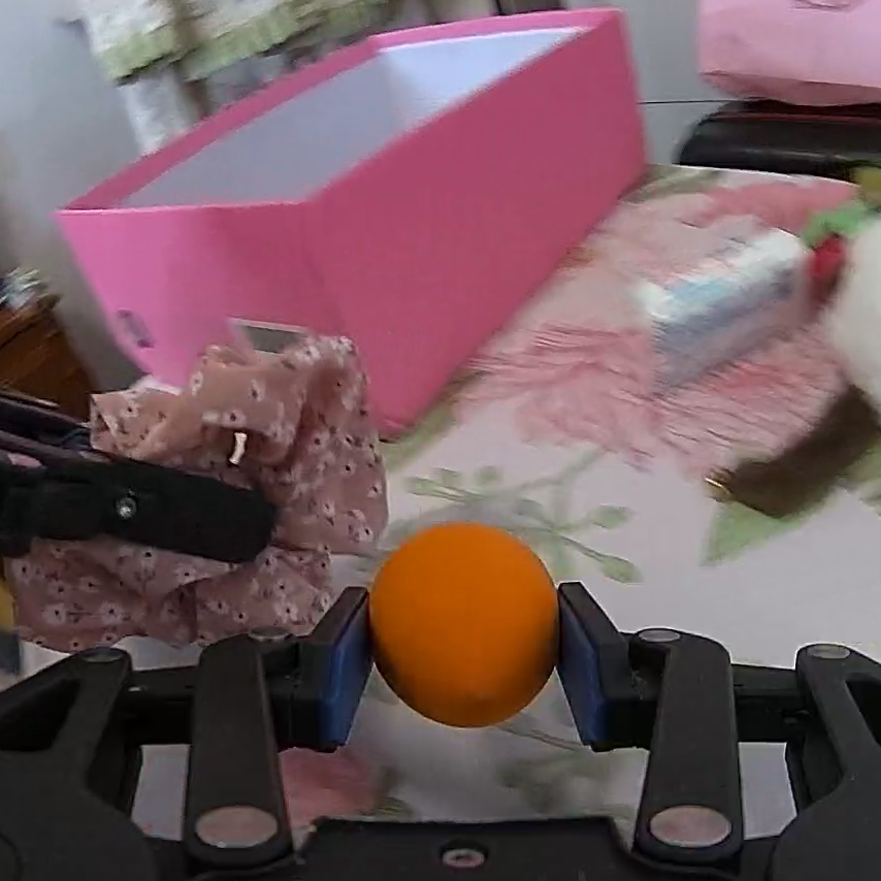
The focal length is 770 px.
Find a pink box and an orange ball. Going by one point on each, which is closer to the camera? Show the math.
Pink box: pixel (411, 183), depth: about 28.8 cm
Orange ball: pixel (462, 606), depth: about 12.4 cm
Compare the depths: 12.4 < 28.8
Closer to the camera: orange ball
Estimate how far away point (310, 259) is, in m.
0.26
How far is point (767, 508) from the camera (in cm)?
23.7
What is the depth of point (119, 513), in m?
0.15
